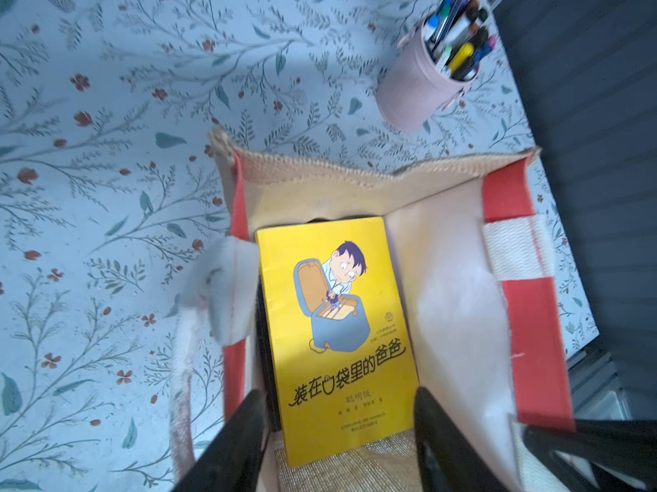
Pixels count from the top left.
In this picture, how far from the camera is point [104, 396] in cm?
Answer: 27.7
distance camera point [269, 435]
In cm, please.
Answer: 24.8
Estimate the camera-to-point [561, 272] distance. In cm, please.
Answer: 52.2
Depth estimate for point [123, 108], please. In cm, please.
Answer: 31.5
